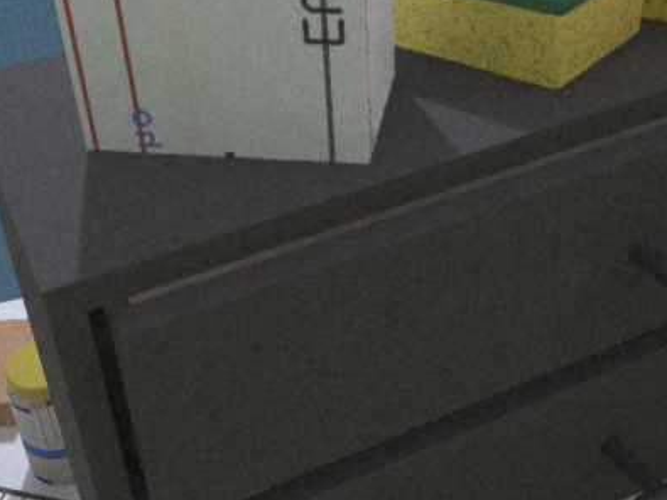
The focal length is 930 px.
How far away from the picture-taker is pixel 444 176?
0.949 ft

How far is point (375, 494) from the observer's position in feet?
1.10

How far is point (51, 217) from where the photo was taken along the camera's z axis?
0.27m

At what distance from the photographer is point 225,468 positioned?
0.29m

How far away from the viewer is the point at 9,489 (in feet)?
2.59

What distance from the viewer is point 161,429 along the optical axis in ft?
0.89

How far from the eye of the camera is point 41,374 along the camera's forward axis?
2.467 ft

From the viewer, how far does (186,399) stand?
0.887ft
